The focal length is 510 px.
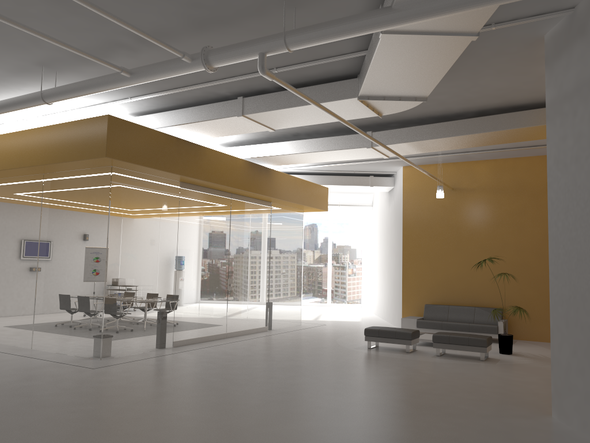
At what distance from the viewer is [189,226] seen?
34.5 feet

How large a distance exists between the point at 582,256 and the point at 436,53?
272 centimetres

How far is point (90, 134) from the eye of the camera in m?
8.35

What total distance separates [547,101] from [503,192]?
23.6 ft

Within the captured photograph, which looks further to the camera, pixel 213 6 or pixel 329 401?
pixel 329 401

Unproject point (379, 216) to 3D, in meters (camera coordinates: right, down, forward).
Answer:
(2.97, -0.17, 17.86)

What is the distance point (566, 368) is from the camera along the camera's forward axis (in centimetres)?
553

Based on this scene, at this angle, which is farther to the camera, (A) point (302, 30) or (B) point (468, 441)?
(A) point (302, 30)

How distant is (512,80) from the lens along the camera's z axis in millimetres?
7692

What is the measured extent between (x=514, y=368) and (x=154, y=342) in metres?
6.43

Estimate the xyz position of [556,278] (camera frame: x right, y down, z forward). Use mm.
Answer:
(2964, 650, 5797)

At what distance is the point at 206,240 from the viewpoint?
10977mm

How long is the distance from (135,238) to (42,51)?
11.4ft

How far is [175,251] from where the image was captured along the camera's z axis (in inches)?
399

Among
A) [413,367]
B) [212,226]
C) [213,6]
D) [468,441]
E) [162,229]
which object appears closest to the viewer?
[468,441]

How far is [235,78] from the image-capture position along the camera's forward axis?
7.82 m

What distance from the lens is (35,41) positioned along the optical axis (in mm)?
6735

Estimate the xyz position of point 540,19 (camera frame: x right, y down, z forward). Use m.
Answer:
(2.77, -2.27, 5.76)

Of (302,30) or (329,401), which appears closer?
(302,30)

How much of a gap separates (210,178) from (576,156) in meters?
6.80

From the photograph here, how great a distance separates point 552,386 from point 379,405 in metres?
1.97

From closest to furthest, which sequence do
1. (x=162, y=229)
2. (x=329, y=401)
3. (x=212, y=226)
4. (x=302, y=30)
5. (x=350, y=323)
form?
1. (x=302, y=30)
2. (x=329, y=401)
3. (x=162, y=229)
4. (x=212, y=226)
5. (x=350, y=323)

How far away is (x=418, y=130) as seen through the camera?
31.5 feet
